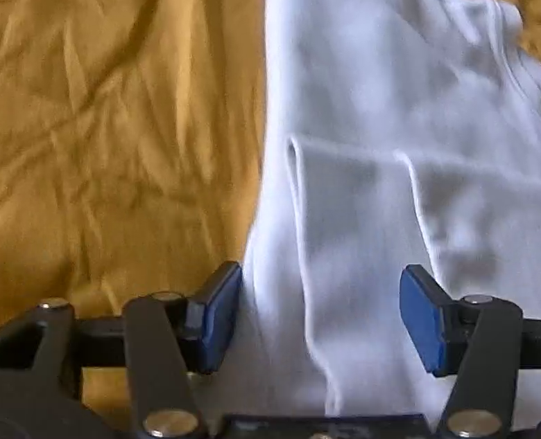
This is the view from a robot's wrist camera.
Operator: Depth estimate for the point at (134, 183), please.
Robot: approximately 161 mm
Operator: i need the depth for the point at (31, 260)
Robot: approximately 133 mm
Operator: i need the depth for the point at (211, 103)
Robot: approximately 188 mm
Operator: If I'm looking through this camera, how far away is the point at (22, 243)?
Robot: approximately 133 mm
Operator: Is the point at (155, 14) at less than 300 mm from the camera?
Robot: yes
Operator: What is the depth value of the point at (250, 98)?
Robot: approximately 196 mm
